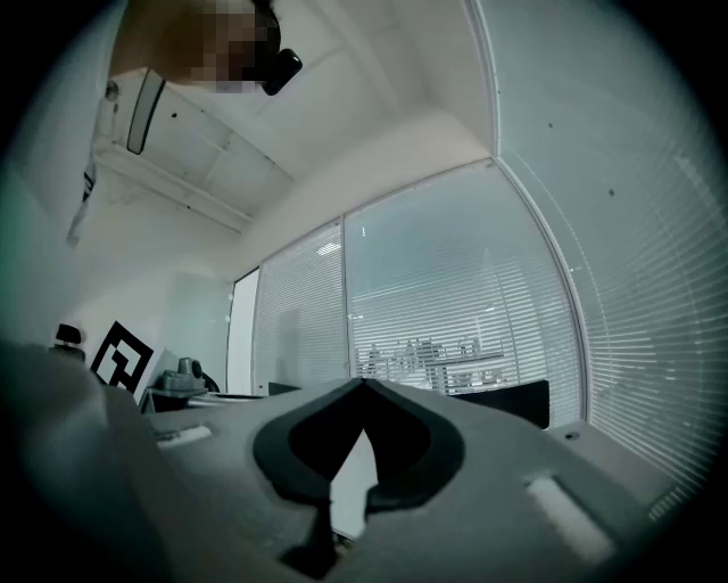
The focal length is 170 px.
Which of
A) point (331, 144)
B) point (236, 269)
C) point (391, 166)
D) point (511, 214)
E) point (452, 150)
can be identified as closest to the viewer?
point (511, 214)

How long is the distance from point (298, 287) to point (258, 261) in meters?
1.02

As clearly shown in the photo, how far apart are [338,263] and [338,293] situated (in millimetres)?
226

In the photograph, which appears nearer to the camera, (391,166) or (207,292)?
(391,166)

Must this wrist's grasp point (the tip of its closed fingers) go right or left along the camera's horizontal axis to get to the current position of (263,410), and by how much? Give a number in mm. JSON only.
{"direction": "left", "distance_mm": 36}

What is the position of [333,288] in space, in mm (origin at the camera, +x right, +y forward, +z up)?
(-217, 1163, -4)

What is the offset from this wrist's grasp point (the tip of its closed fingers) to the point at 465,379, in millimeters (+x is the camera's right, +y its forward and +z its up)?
(444, 527, -346)

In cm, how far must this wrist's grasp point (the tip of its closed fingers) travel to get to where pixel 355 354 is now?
89.8

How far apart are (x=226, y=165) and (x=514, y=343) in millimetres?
3462

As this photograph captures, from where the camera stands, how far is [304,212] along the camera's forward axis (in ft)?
5.59

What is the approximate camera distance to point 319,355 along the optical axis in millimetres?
1060

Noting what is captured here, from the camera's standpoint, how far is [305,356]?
1.11m

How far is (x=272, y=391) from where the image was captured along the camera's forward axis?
116.5 centimetres

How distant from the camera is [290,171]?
2078 mm

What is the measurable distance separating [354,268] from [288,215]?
54.04 inches

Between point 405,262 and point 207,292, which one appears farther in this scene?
point 207,292

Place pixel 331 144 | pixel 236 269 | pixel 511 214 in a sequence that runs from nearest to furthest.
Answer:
pixel 511 214 < pixel 331 144 < pixel 236 269

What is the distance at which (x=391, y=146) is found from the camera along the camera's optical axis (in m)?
1.36

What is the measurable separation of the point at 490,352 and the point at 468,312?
0.20m

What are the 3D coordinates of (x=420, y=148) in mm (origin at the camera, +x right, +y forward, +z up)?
(459, 1168, 1168)

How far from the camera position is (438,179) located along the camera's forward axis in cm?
100.2

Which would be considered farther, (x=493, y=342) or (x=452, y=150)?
(x=452, y=150)

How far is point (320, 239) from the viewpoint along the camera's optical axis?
55.51 inches

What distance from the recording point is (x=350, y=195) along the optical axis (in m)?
1.40

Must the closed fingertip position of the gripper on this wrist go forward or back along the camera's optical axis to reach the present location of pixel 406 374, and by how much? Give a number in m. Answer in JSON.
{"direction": "forward", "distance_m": 0.665}

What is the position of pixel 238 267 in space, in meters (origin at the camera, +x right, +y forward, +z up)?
(-1.982, 2.311, 0.329)

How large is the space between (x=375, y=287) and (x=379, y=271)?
0.330 ft
